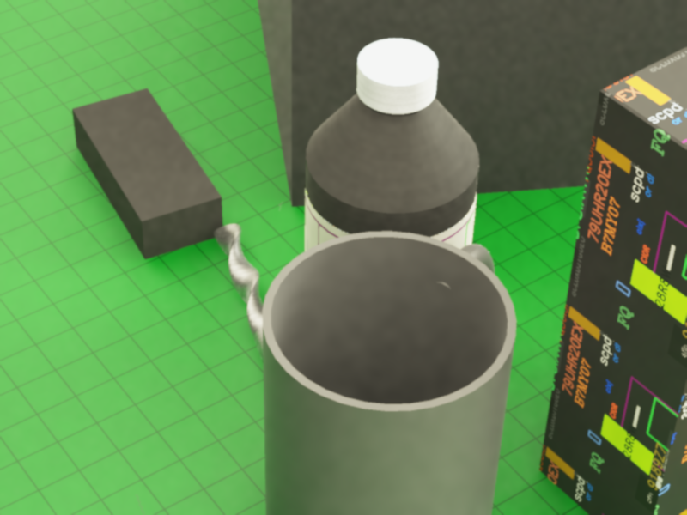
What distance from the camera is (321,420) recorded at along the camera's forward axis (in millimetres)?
548

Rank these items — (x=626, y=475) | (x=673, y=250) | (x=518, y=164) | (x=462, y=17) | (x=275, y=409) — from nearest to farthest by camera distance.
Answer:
(x=673, y=250) < (x=275, y=409) < (x=626, y=475) < (x=462, y=17) < (x=518, y=164)

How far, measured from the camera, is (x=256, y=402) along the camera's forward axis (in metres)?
0.683

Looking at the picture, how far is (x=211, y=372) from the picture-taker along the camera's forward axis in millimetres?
696

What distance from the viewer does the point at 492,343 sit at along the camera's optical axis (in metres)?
0.597

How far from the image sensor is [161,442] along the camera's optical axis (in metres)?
0.666

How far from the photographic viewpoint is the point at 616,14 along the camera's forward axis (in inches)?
28.49

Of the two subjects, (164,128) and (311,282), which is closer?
(311,282)

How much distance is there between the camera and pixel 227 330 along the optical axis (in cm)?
71.4

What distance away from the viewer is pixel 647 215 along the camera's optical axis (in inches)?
21.07

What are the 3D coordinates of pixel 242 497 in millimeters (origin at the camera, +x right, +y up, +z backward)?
(-40, -96, -646)

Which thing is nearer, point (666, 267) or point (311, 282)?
point (666, 267)

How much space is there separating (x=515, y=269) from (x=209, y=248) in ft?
0.465

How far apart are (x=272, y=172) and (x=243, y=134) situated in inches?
1.31

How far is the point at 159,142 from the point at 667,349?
0.305 meters

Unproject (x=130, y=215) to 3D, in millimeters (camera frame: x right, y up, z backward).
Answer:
(-98, 20, -746)

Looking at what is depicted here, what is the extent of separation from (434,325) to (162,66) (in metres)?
0.296
